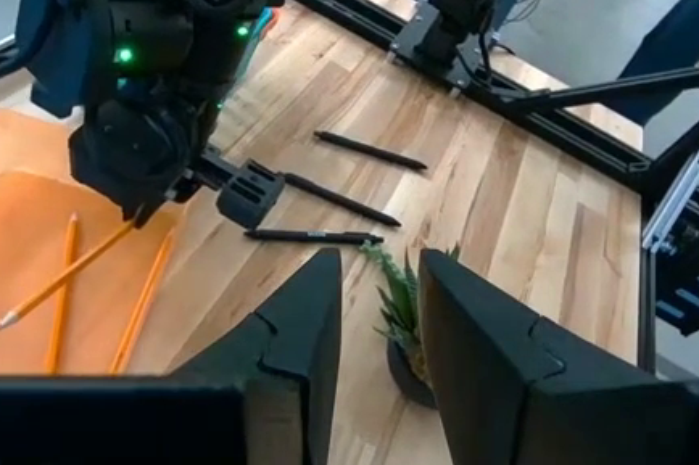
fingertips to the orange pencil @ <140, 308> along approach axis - 11 inches
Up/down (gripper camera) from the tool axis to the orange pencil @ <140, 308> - down
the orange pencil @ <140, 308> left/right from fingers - 7 inches to the left
